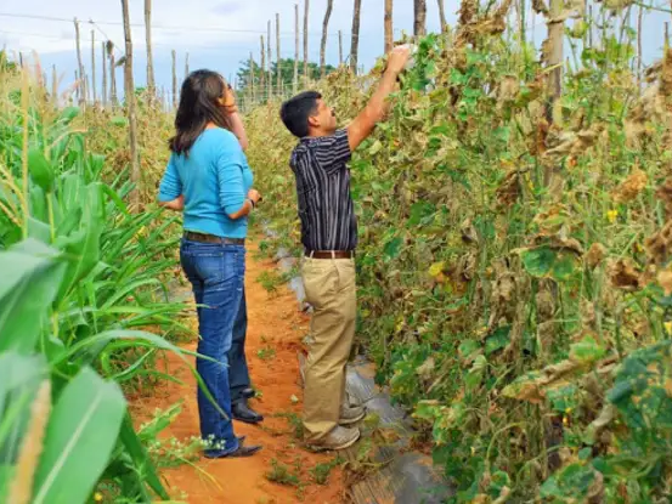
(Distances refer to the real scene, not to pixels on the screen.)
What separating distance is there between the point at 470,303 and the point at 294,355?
2.77m

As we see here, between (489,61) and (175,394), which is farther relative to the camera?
(175,394)

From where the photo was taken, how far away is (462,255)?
304 centimetres

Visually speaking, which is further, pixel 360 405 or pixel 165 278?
pixel 165 278

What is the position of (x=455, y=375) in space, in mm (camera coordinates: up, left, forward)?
(-503, -483, 3324)

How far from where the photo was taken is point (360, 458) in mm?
3506

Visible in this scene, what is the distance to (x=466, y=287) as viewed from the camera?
2.84m

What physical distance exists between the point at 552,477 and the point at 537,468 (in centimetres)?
49

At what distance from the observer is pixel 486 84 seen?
2.94 m

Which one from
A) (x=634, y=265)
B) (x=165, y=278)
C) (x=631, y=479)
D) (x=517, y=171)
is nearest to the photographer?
(x=631, y=479)

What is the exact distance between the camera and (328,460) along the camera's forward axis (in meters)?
3.93

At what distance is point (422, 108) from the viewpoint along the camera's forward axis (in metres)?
3.59

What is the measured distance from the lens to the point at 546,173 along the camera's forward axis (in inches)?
91.1

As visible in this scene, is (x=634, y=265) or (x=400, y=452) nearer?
(x=634, y=265)

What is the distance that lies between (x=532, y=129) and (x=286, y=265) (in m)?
5.49

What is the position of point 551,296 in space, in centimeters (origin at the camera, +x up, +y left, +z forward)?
(-13, -61, 231)

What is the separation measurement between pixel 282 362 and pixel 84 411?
4.45m

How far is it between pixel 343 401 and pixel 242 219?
1045 mm

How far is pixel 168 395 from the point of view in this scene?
460 centimetres

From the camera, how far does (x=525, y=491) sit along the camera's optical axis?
7.70 ft

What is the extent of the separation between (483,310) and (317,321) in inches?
45.7

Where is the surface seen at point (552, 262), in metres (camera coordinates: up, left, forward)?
(-0.03, -0.52, 1.96)

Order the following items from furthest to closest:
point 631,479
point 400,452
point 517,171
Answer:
point 400,452 > point 517,171 > point 631,479
